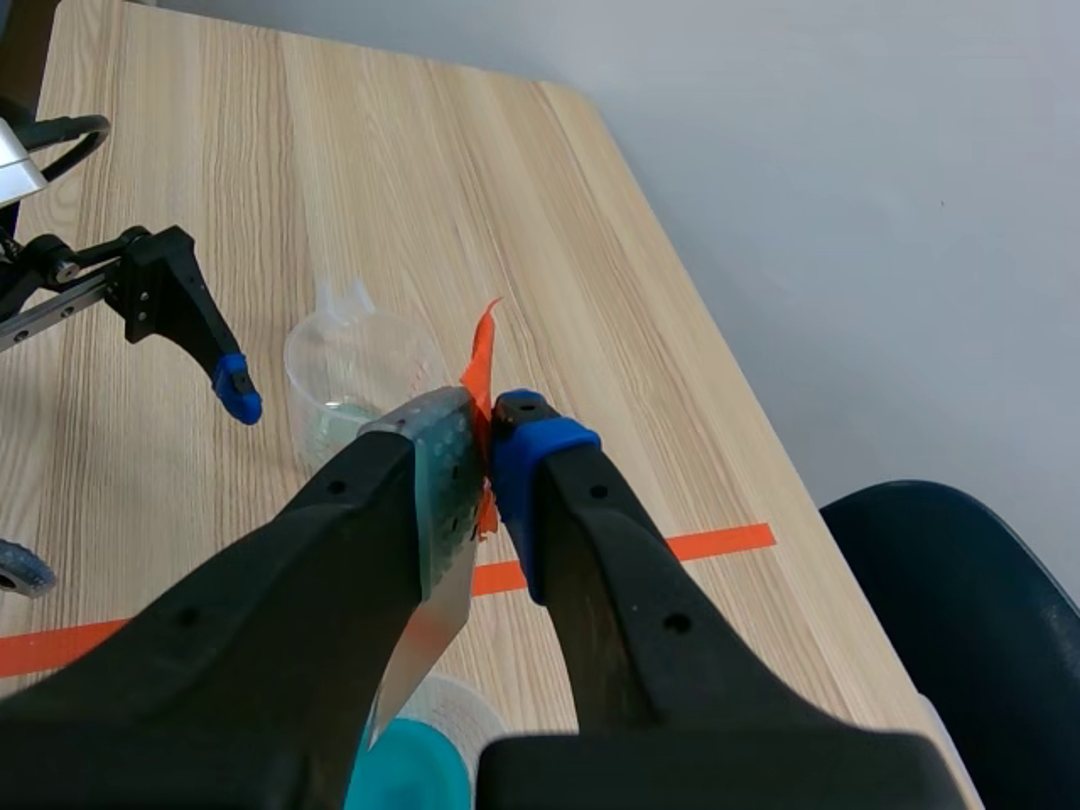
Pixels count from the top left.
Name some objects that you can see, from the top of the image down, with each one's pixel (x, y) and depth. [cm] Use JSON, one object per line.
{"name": "clear plastic cup", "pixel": [350, 363], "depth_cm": 48.7}
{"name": "black chair", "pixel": [977, 625], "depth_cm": 51.7}
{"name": "orange tape strip", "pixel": [27, 653], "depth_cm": 32.8}
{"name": "clear plastic cup", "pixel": [426, 758], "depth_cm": 34.2}

